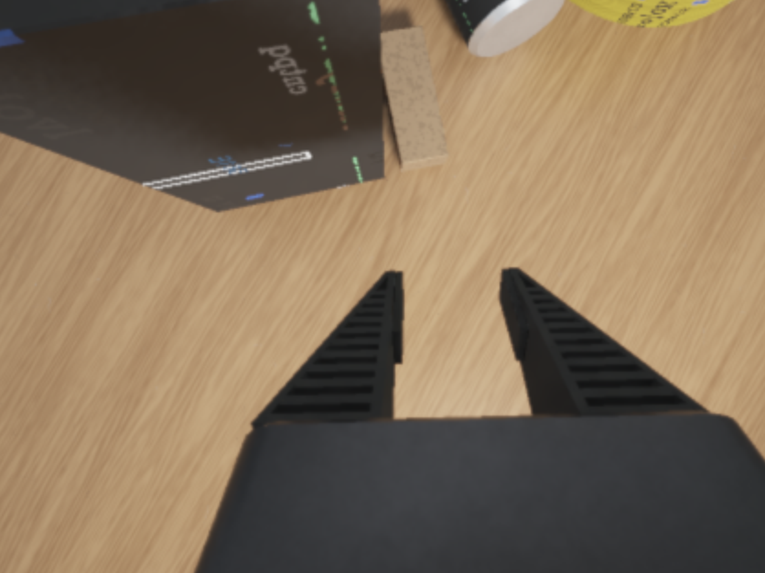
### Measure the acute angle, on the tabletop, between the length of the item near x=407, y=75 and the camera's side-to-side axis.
78 deg.

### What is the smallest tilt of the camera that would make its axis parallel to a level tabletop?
88 deg.

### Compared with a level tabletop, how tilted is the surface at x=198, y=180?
90 deg.

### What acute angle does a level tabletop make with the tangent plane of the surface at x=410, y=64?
0 deg.

